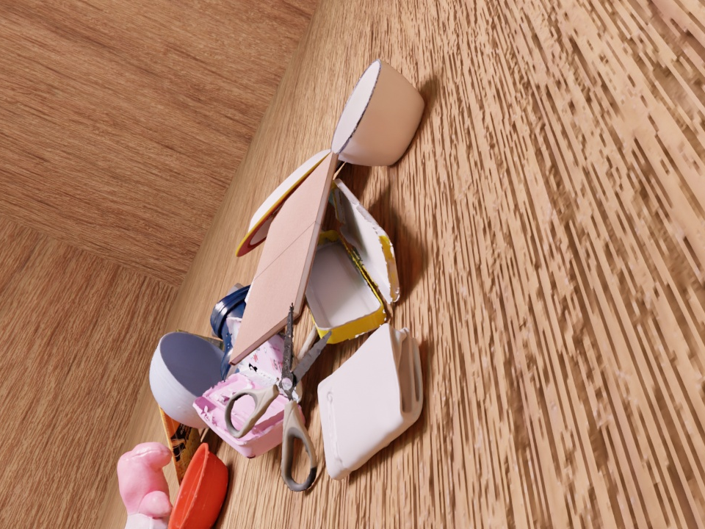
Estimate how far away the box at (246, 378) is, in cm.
73.8
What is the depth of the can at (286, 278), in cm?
88.8
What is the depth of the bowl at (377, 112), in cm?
74.4
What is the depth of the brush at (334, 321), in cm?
74.4
